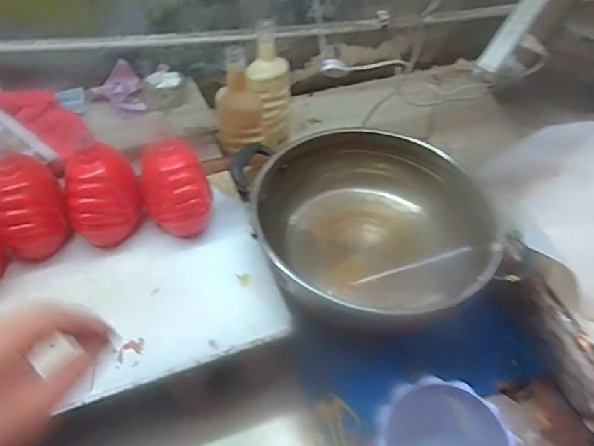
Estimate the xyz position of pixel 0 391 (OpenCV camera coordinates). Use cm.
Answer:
(-18.1, 10.3, 30.5)

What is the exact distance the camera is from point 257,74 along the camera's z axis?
902mm

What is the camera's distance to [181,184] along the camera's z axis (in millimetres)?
665

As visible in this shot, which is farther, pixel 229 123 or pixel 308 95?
pixel 308 95

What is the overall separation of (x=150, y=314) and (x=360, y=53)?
806mm

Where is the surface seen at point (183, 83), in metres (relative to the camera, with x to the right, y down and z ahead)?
(-0.217, -0.265, 0.953)

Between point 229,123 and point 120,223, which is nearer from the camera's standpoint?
point 120,223

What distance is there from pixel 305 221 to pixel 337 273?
94 millimetres

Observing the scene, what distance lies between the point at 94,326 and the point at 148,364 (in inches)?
10.38

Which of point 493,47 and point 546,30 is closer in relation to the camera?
point 493,47

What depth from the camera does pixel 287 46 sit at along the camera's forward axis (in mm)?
1096

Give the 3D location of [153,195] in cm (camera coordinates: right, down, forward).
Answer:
(-19.3, -3.8, 67.5)

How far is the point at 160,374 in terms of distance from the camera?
592 mm

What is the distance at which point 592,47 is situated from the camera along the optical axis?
40.57 inches

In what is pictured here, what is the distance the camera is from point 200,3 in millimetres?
956

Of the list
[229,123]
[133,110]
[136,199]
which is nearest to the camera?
[136,199]

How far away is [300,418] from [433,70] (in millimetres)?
969

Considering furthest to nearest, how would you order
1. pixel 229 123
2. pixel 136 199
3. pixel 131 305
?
pixel 229 123
pixel 136 199
pixel 131 305

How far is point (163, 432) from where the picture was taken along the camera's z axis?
0.661 metres

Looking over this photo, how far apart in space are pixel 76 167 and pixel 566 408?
747 millimetres

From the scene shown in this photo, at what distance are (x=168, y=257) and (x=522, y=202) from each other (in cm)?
63.0

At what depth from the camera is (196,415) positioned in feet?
2.201

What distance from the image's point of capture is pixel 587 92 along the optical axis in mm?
1070
